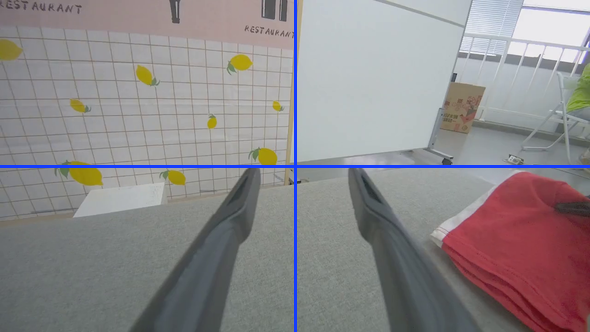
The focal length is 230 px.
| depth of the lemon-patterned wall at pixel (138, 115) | 0.670 m |
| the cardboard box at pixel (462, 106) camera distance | 2.467 m |
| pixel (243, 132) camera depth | 0.823 m |
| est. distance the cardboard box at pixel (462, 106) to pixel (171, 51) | 2.904 m |
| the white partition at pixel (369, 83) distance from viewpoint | 1.165 m |
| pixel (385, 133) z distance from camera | 1.360 m |
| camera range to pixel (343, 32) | 1.000 m |
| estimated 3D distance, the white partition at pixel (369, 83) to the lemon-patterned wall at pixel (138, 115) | 1.025 m |
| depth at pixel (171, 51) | 0.642 m |
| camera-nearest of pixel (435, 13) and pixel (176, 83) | pixel (176, 83) |
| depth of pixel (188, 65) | 0.672 m |
